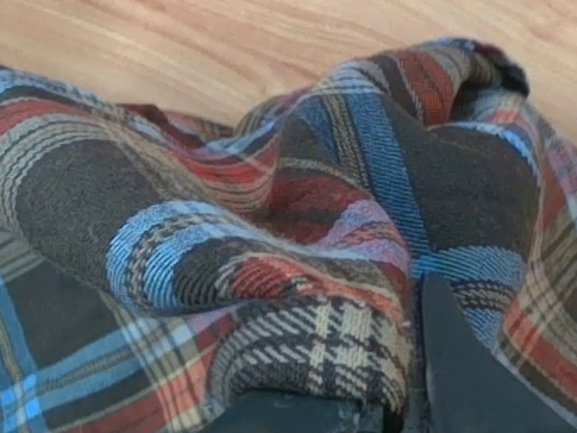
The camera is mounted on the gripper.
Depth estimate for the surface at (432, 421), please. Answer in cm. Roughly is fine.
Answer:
roughly 8 cm
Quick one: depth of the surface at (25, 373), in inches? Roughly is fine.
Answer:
roughly 15 in
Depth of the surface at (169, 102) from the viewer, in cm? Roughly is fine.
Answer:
roughly 42 cm
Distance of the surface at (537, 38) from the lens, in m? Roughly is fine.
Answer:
roughly 0.40 m
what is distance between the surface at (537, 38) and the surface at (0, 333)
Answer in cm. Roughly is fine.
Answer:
roughly 27 cm
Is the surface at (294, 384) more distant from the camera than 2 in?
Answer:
yes
